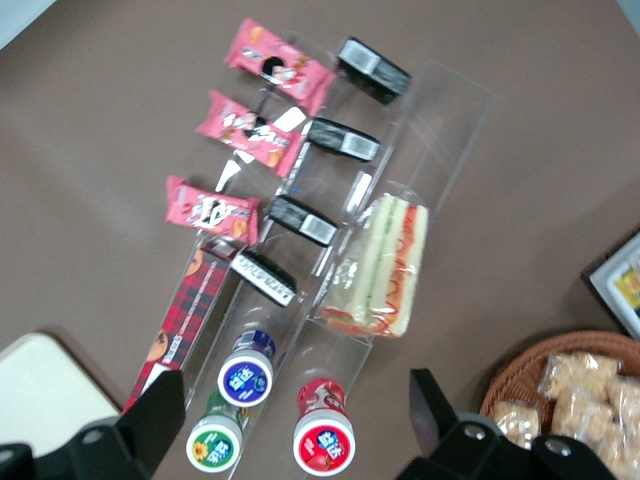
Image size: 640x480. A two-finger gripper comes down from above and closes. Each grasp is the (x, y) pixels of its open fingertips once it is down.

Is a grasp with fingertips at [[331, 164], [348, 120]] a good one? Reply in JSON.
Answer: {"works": true}

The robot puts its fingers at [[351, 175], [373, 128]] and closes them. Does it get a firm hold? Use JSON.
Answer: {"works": true}

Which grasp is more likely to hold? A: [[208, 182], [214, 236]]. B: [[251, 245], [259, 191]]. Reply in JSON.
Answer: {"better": "A", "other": "off_balance"}

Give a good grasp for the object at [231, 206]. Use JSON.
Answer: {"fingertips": [[208, 235], [220, 184]]}

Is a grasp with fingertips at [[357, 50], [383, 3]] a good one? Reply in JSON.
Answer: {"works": false, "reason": "finger_hits_object"}

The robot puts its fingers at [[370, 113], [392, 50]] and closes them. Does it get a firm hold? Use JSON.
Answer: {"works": true}

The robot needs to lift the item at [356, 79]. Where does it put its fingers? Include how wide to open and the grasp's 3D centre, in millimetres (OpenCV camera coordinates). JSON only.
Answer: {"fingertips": [[357, 102], [389, 51]], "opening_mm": 62, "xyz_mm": [51, -173, 406]}

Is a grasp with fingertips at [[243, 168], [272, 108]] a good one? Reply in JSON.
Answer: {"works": true}

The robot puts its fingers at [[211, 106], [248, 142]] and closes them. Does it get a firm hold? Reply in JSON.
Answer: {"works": false, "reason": "finger_hits_object"}

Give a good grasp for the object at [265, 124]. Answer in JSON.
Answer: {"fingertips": [[241, 160], [264, 111]]}

